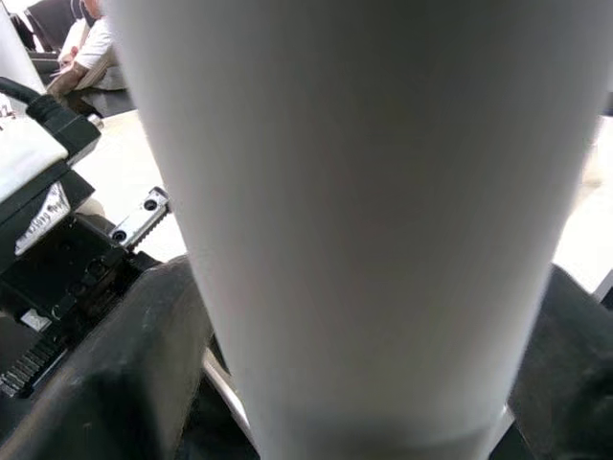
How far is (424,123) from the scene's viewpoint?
3.9 cm

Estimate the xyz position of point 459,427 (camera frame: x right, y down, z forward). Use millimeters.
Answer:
(24, 32, 62)

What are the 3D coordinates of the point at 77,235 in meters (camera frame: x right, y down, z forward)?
(-0.083, 0.003, 0.139)

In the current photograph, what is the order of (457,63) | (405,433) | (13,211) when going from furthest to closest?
(13,211) > (405,433) > (457,63)

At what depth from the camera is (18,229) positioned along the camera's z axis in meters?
0.115

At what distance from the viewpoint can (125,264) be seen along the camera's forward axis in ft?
0.498

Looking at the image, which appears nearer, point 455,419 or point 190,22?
point 190,22

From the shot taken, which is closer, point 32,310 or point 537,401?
point 537,401

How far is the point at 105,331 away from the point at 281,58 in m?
0.050

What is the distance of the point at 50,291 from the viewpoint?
0.134m

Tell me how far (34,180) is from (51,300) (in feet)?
0.144

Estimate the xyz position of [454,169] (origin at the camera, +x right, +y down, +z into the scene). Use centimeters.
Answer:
(1.6, -0.6, 4.2)

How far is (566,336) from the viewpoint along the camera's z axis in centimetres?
6.1

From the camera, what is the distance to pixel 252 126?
4.1cm

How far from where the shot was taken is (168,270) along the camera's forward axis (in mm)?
74

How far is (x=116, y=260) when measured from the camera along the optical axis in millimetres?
146

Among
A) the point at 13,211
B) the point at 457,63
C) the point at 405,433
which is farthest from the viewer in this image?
the point at 13,211

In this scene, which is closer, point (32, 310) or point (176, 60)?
point (176, 60)

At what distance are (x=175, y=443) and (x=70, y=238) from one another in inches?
4.04

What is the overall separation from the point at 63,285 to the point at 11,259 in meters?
0.022

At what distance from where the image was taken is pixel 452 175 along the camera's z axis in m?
0.042

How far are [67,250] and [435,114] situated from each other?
14.1cm

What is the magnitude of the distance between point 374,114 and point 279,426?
0.053m
